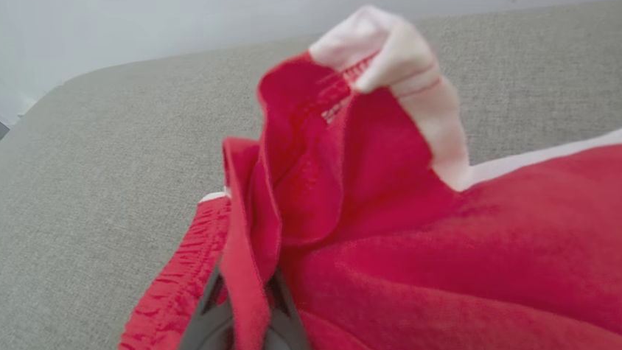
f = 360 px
Point x=8, y=312 lies at roughly 218 millimeters from the camera.
Along the camera's viewing axis, point x=115, y=125 is 317 millimeters out.
A string stretched from point x=231, y=77 to point x=96, y=259 would measure 179 millimeters.
Point x=95, y=330 sits 186 millimeters from the camera.
Relative to the camera, point x=96, y=259 sits at a depth of 218 millimeters.
